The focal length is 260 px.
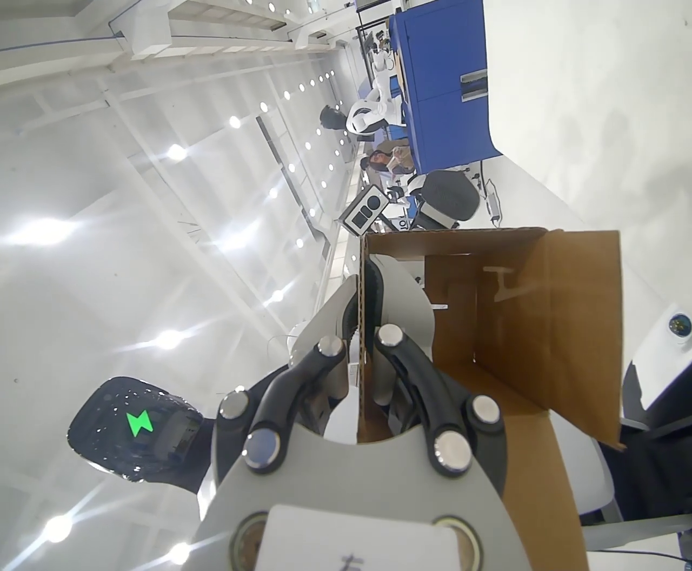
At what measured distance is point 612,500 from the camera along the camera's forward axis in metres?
0.366

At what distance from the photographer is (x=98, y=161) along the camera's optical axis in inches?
125.09

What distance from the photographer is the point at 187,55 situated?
4.246 m

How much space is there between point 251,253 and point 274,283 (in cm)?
77.7

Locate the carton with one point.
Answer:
[540,325]

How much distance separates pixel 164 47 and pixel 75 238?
2865mm

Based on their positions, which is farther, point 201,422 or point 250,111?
point 250,111

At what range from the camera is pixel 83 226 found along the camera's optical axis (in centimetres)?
300.1

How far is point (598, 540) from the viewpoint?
0.332 m

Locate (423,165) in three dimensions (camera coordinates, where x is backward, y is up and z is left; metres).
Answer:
(-1.203, 0.511, -0.316)

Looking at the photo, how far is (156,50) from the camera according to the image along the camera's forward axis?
3.281 m

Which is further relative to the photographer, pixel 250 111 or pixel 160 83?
pixel 250 111

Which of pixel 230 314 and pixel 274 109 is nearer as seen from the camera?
pixel 230 314

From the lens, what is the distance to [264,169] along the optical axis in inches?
215.89

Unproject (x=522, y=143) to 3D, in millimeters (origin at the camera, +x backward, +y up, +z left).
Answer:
(-436, 225, -283)

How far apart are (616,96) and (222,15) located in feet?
22.378

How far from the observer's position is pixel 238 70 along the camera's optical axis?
5.163 meters

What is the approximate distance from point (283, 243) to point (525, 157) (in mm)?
5559
